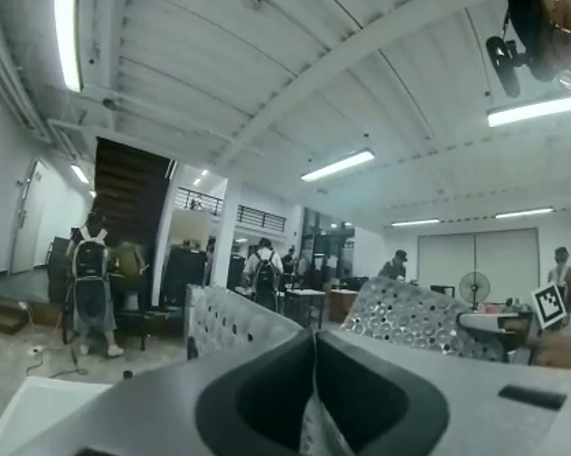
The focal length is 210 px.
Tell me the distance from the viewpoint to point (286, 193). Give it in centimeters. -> Around 413.6cm
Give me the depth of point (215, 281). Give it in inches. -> Around 122.5in
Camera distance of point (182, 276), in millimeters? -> Around 3089mm
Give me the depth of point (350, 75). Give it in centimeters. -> Around 153.2cm
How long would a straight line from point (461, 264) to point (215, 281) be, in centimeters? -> Around 597.2cm
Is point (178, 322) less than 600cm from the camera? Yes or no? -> Yes
